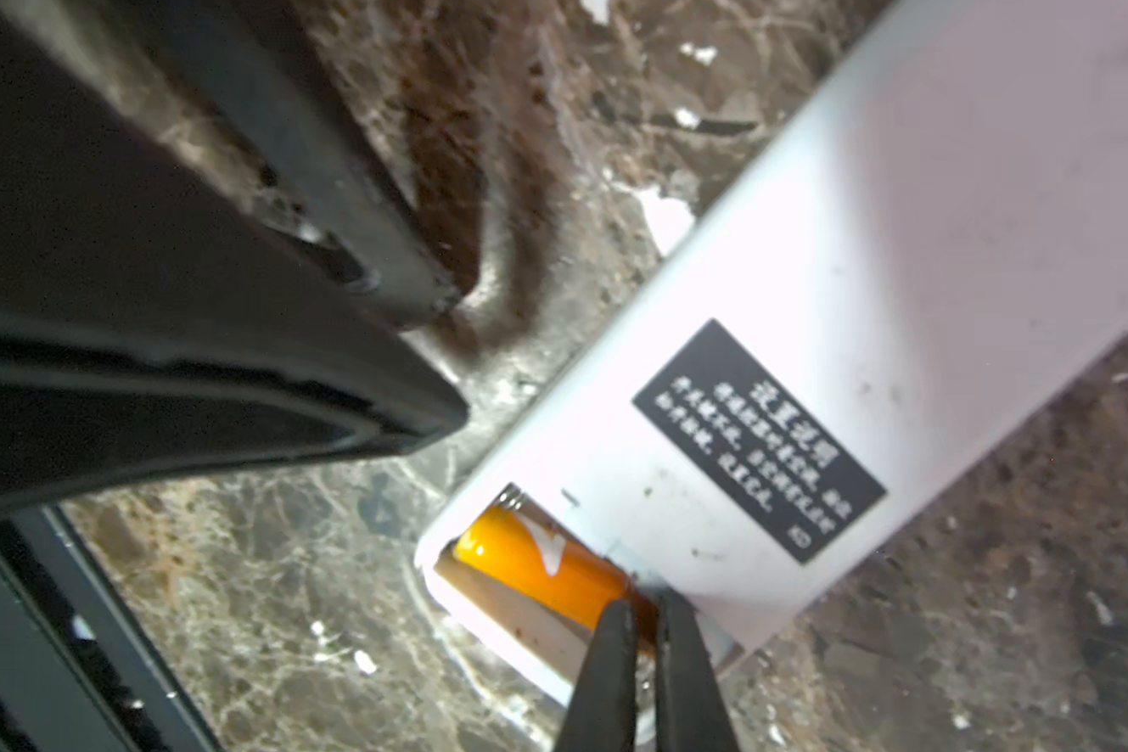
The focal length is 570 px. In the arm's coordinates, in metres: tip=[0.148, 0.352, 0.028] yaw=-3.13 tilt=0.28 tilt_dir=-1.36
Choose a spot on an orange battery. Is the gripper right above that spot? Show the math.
Orange battery: at (532, 558)
Where the gripper would land: (639, 566)
Offset right in the picture ≈ -0.016 m
Offset up in the picture ≈ 0.013 m
Picture right, in the arm's axes = (cos(yaw), sin(yaw)) = (cos(-3.13), sin(-3.13)) = (-1.000, -0.012)
Picture up, in the arm's axes = (-sin(yaw), cos(yaw)) = (0.012, -1.000)
Move = offset right × picture right + offset up × picture up = -0.016 × (-1.000, -0.012) + 0.013 × (0.012, -1.000) = (0.016, -0.013) m
Target = tip + move = (0.148, 0.352) + (0.016, -0.013) = (0.164, 0.339) m
Length of the move = √(0.016² + (-0.013)²) = 0.021 m
Lined up (within 0.02 m)? 0.021 ≥ 0.02, so no
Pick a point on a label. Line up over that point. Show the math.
Label: at (719, 406)
Where the gripper would land: (639, 566)
Offset right in the picture ≈ 0.012 m
Offset up in the picture ≈ 0.038 m
Picture right, in the arm's axes = (cos(yaw), sin(yaw)) = (cos(-3.13), sin(-3.13)) = (-1.000, -0.012)
Picture up, in the arm's axes = (-sin(yaw), cos(yaw)) = (0.012, -1.000)
Move = offset right × picture right + offset up × picture up = 0.012 × (-1.000, -0.012) + 0.038 × (0.012, -1.000) = (-0.012, -0.038) m
Target = tip + move = (0.148, 0.352) + (-0.012, -0.038) = (0.136, 0.314) m
Length of the move = √((-0.012)² + (-0.038)²) = 0.040 m
Lined up before the move (within 0.02 m)? 0.040 ≥ 0.02, so no
